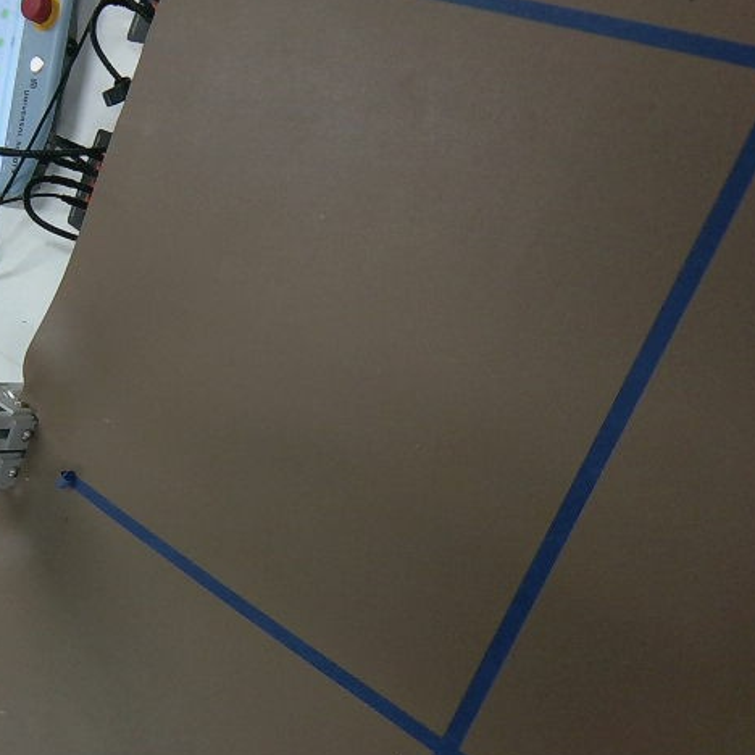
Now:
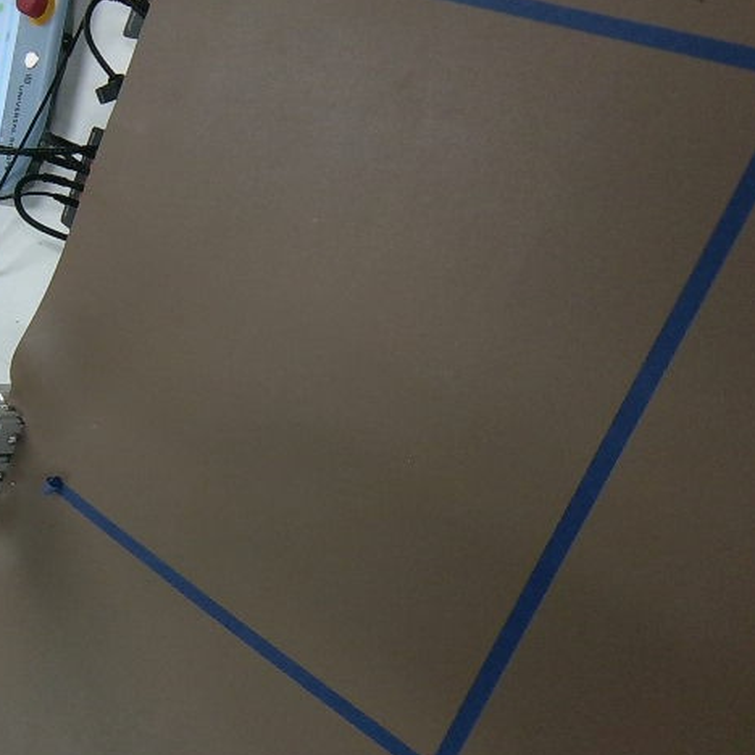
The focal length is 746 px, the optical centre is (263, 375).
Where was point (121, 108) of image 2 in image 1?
[129, 111]
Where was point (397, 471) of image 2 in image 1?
[405, 458]
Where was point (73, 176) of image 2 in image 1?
[79, 178]
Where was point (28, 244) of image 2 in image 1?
[36, 245]
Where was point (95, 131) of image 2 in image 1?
[102, 133]
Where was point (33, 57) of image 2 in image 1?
[38, 62]
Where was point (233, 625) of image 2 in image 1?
[247, 611]
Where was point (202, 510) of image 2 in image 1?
[215, 500]
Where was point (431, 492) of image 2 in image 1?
[439, 477]
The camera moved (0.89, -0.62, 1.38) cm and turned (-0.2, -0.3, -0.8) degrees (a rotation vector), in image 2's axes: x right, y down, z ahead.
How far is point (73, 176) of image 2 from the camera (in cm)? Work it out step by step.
In image 1: (79, 178)
Lens distortion: small
Without the rotation = (79, 178) rotated by (0.2, 0.3, 0.8) degrees = (86, 173)
Shift in x = 86 − 73 = 13 px
Pixels from centre = 86 − 263 = -177 px
Depth = (focal length × move right − pixels from centre × move ahead) / shift = (746 × 0.89 − (-177) × 1.38) / 13 = (663.94 − (-244.26)) / 13 = 908.2 / 13 = 69.9 cm
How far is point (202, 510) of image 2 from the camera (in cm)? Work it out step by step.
In image 1: (215, 500)
Lens distortion: small
Without the rotation = (215, 500) rotated by (0.2, 0.3, 0.8) degrees = (217, 497)
Shift in x = 217 − 202 = 15 px
Pixels from centre = 217 − 263 = -46 px
Depth = (focal length × move right − pixels from centre × move ahead) / shift = (746 × 0.89 − (-46) × 1.38) / 15 = (663.94 − (-63.48)) / 15 = 727.42 / 15 = 48.5 cm
